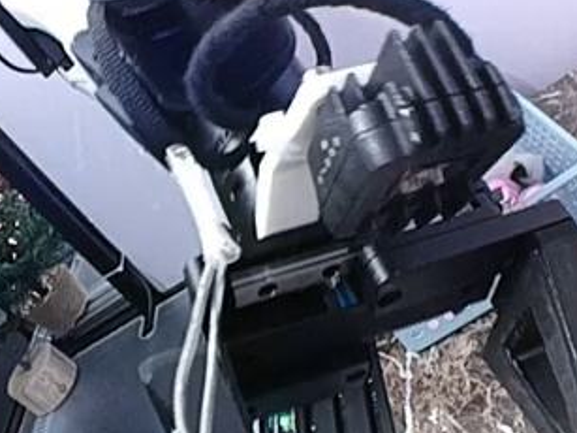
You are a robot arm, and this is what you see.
### How far back from the lens is the spot at pixel (297,221), in cm?
18.5 cm.

### Of the spot at pixel (327,384) and the spot at pixel (534,83), which has the smaller depth?
The spot at pixel (327,384).

### From the camera, how far is the spot at pixel (215,159), in cm?
23.1 cm.

